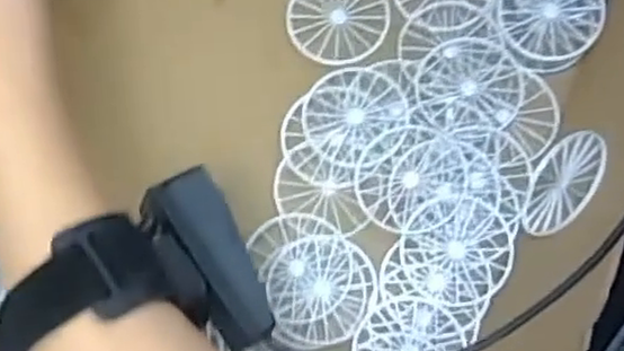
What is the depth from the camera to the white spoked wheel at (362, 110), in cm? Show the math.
Edges: (302, 114), (407, 114)
Actual size across the line of sight ≈ 5.1 cm
Size in the image = 407 - 302 = 105 px
Focal length ≈ 800 px
Depth = focal length · actual size / size in the image = 800 · 5.1 / 105 = 38.9 cm
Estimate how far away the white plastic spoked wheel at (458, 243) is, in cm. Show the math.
Edges: (384, 269), (511, 269)
Actual size across the line of sight ≈ 5.8 cm
Size in the image = 511 - 384 = 127 px
Depth = focal length · actual size / size in the image = 800 · 5.8 / 127 = 36.5 cm
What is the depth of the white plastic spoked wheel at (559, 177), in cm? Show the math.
Edges: (596, 133), (530, 236)
Actual size across the line of sight ≈ 5.4 cm
Size in the image = √((596 - 530)² + (236 - 133)²) = 122 px
Depth = focal length · actual size / size in the image = 800 · 5.4 / 122 = 35.4 cm
